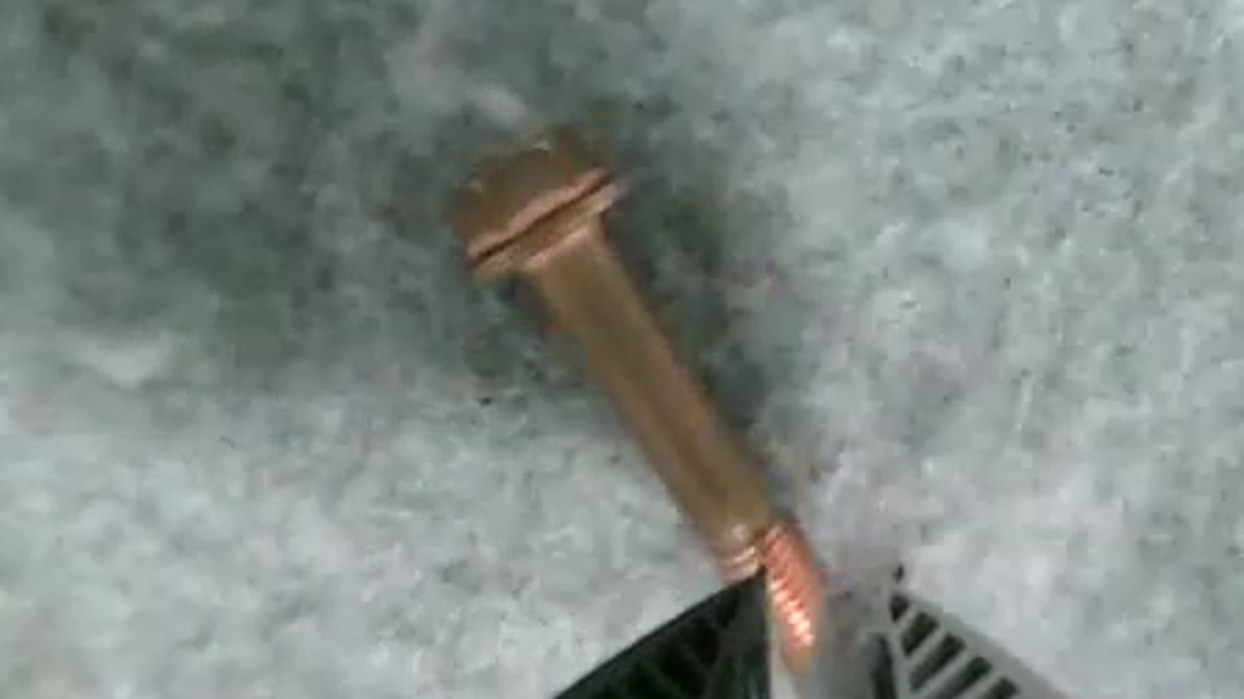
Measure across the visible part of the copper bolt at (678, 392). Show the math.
Actual size ≈ 5.6 cm
Edge pixels: (491, 159), (822, 571)
Size in pixels = √((822 − 491)² + (571 − 159)²) = 528 px
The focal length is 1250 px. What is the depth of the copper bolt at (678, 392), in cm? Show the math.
Depth = focal length × actual size ÷ size in pixels = 1250 × 5.6 ÷ 528 = 13.3 cm
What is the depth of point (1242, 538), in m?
0.146
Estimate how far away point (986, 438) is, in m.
0.141
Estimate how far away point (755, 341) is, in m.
0.136
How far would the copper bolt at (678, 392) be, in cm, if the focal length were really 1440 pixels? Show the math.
Depth = focal length × actual size ÷ size in pixels = 1440 × 5.6 ÷ 528 = 15.3 cm
